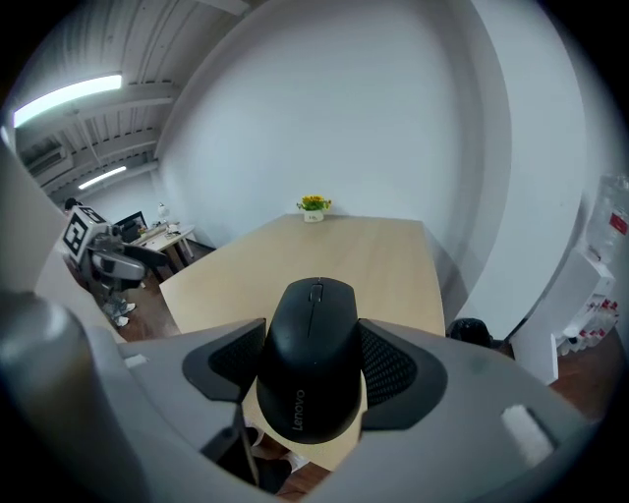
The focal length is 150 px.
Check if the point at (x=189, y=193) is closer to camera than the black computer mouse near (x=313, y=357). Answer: No
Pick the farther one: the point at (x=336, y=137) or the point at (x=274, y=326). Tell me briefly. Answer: The point at (x=336, y=137) is further away.
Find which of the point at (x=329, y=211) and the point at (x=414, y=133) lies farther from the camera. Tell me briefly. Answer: The point at (x=329, y=211) is deeper.
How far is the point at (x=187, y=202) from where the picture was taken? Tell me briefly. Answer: Its depth is about 214.8 centimetres.
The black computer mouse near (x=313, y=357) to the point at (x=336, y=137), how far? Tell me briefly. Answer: It's about 105.4 centimetres.
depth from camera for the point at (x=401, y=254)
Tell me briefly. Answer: 50.7 centimetres, roughly.
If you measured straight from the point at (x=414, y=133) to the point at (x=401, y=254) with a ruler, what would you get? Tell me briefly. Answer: I'd say 69.4 centimetres.
